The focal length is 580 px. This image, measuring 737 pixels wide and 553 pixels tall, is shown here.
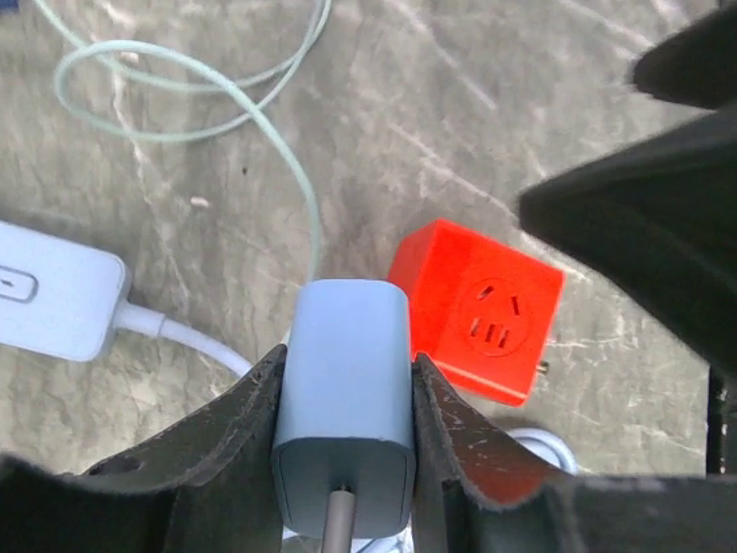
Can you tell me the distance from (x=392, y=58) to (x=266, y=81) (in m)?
0.065

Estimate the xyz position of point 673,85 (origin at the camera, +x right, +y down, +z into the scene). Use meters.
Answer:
(0.096, -0.060, 0.182)

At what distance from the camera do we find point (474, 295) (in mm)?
226

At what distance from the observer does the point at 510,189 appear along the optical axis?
0.986 feet

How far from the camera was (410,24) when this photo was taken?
29.7cm

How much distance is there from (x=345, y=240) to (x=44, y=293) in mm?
128

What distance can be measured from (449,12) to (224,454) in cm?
28.0

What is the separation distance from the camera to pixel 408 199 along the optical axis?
0.942 feet

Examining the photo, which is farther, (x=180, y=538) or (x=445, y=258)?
(x=445, y=258)

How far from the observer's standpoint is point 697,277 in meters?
0.126

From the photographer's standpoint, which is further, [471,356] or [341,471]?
[471,356]

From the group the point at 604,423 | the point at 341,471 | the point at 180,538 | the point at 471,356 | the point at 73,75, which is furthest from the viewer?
the point at 604,423

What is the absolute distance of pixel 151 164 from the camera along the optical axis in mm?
261

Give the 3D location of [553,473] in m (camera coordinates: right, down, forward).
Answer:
(0.024, 0.025, 0.073)

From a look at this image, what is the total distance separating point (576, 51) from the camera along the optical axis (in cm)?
31.8

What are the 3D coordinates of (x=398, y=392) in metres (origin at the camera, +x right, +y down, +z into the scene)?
(0.006, 0.022, 0.111)

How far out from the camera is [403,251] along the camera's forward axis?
26.4 centimetres

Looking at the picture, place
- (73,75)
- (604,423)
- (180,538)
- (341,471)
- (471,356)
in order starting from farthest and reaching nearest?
(604,423), (73,75), (471,356), (341,471), (180,538)

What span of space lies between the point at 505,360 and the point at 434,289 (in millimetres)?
40

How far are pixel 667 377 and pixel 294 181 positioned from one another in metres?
0.225

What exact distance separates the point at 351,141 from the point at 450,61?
0.230 feet

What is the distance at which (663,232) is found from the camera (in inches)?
4.88

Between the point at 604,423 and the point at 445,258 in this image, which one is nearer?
the point at 445,258
